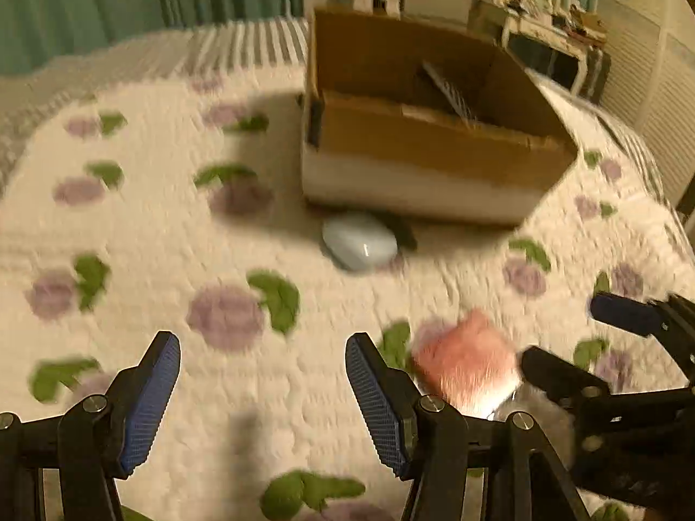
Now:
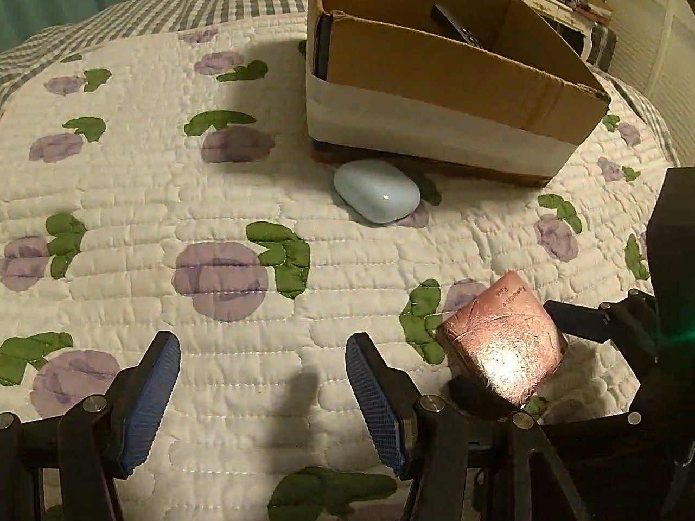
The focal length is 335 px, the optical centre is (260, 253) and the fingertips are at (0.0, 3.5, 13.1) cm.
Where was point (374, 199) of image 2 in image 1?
[356, 251]
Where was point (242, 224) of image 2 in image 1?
[243, 271]
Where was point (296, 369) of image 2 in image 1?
[285, 392]
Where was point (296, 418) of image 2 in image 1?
[285, 431]
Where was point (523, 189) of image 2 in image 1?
[496, 232]
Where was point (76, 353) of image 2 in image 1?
[104, 376]
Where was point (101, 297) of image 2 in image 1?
[125, 330]
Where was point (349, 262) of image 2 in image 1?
[331, 305]
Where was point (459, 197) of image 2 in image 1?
[434, 243]
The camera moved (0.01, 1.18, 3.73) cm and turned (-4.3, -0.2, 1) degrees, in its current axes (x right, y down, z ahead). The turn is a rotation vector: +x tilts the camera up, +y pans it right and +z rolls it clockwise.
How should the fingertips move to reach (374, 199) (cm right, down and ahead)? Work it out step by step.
In image 1: (356, 251)
Lens distortion: too large to triangulate
Depth by eye ≈ 18.4 cm
Right of the camera ≈ 6.6 cm
Down from the camera ≈ -3.1 cm
Offset = (right, down, depth) − fingertips = (6.6, -3.1, 18.4) − (0.0, 3.5, 13.1) = (6.6, -6.6, 5.3) cm
Would closing now pinch that exact spot? no
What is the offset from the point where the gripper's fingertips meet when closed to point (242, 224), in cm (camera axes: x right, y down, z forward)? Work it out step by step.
In image 1: (243, 271)
Lens distortion: small
With the camera's turn undone = (243, 271) rotated by (4.3, 0.2, -1) degrees = (244, 246)
Parallax in y = 246 − 224 = 22 px
Pixels from centre = 246 − 253 = -7 px
Depth = (focal length × move down − pixels from centre × move ahead) ÷ parallax = (335 × 1.18 − (-7) × 3.73) ÷ 22 = (395.3 − (-26.11)) ÷ 22 = 421.41 ÷ 22 = 19.2 cm
Right of the camera = (x − centre x) × depth ÷ focal length = (242 − 260) × 19.2 ÷ 335 = -1.0 cm
Down from the camera = (y − centre y) × depth ÷ focal length = (224 − 253) × 19.2 ÷ 335 = -1.7 cm
Offset = (right, down, depth) − fingertips = (-1.0, -1.7, 19.2) − (0.0, 3.5, 13.1) = (-1.0, -5.2, 6.1) cm
Would closing now pinch that exact spot? no
